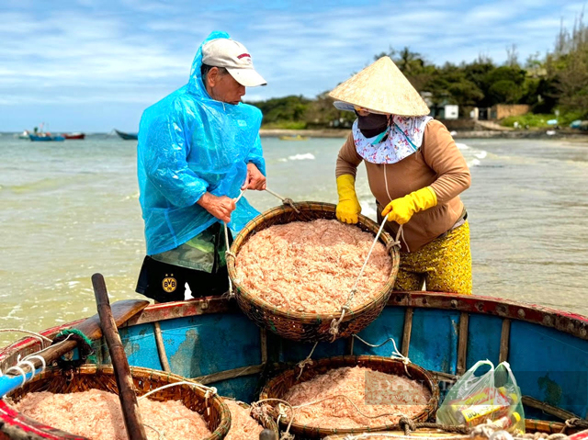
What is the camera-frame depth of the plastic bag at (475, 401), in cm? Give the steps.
Opposite edges: (436, 411), (523, 410)
True span across the line of sight: about 33.1 cm
Span in the image = sqrt((523 - 436)^2 + (411 - 410)^2) = 87 px
Focal length: about 600 px
Depth = focal length * true span / span in the image = 600 * 33.1 / 87 = 228.3 cm
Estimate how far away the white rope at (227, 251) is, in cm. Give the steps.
Opposite edges: (225, 223), (231, 296)
True span across the line of sight: about 33.2 cm
Span in the image = sqrt((231 - 225)^2 + (296 - 223)^2) = 73 px
Depth = focal length * true span / span in the image = 600 * 33.2 / 73 = 272.9 cm
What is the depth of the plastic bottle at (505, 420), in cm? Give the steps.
Opposite edges: (496, 426), (519, 414)
True span across the line of sight: about 9.5 cm
Span in the image = sqrt((519 - 496)^2 + (426 - 414)^2) = 26 px
Depth = focal length * true span / span in the image = 600 * 9.5 / 26 = 219.2 cm
